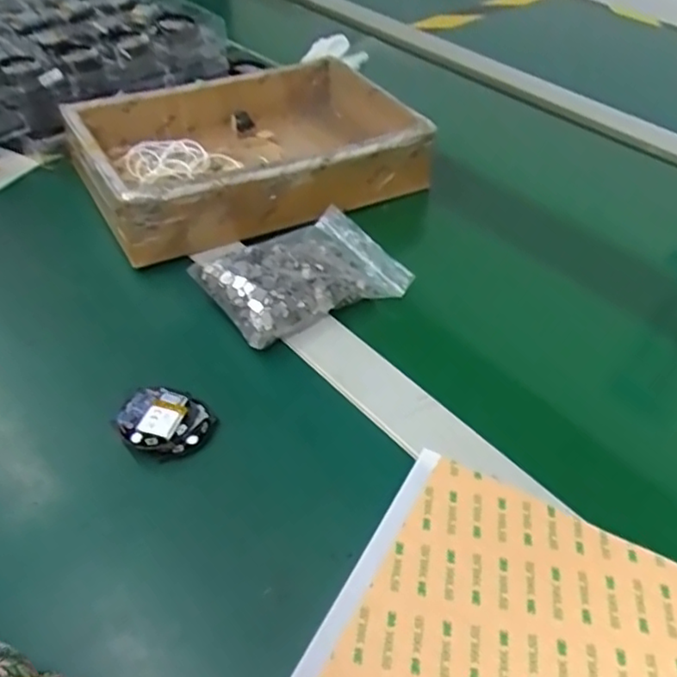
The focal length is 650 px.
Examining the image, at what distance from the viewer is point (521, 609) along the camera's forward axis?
1.021 feet

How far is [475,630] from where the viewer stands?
304 mm

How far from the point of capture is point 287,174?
50.9 cm

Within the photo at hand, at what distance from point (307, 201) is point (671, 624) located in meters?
0.380

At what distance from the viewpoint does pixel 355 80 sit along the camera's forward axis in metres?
0.652

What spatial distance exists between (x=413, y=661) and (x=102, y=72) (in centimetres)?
66.7

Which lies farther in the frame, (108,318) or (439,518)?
(108,318)

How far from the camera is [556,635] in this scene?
303mm

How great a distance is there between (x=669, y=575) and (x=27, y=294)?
1.441 feet

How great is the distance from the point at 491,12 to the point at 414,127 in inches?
23.01

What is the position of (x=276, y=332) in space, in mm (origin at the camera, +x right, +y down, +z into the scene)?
(-41, -4, 430)

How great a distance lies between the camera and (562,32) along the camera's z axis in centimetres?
101.0

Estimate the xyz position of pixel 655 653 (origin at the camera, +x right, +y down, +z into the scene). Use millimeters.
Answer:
(145, 144, 297)

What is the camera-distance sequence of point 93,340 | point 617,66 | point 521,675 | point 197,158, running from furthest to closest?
point 617,66
point 197,158
point 93,340
point 521,675

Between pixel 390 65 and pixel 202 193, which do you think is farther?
pixel 390 65

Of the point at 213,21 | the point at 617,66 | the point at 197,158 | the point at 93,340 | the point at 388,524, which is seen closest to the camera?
the point at 388,524

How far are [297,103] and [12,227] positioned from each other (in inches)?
12.74

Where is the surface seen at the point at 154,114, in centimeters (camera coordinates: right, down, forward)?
(-17.5, -21.3, 61.6)

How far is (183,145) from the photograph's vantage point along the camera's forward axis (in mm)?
588

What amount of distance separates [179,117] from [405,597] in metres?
0.508

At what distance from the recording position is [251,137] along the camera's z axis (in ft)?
2.081

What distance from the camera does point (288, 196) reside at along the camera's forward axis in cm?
52.1

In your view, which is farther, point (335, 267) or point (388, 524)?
point (335, 267)
